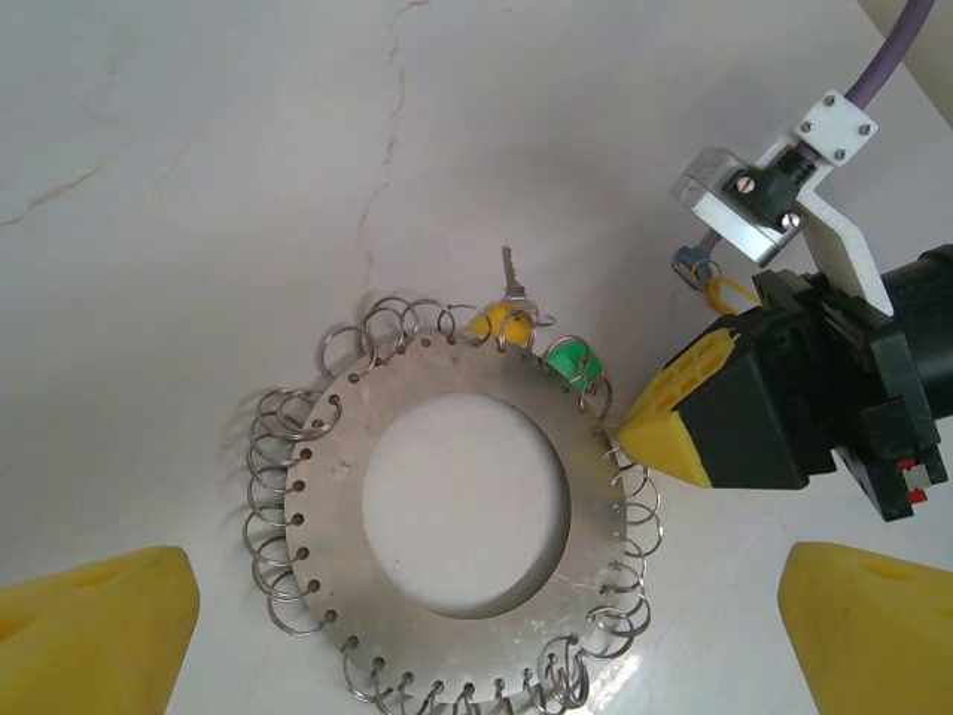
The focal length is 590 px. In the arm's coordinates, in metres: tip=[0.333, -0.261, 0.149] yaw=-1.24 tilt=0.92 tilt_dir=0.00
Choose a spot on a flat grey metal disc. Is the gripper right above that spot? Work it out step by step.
Flat grey metal disc: at (331, 492)
Spot straight below the gripper: (344, 591)
Gap right in the image ≈ -0.008 m
Gap up in the image ≈ 0.033 m
Image right, in the arm's axes = (cos(yaw), sin(yaw)) = (cos(-1.24), sin(-1.24)) = (0.325, -0.946)
Image up, in the arm's axes = (-sin(yaw), cos(yaw)) = (0.946, 0.325)
Move = gap right · image right + gap up · image up = -0.008 · (0.325, -0.946) + 0.033 · (0.946, 0.325) = (0.029, 0.018) m
Goal = tip + move = (0.333, -0.261) + (0.029, 0.018) = (0.362, -0.243) m
Length of the move = √(0.029² + 0.018²) = 0.034 m
Lined up (within 0.02 m)? 0.034 ≥ 0.02, so no
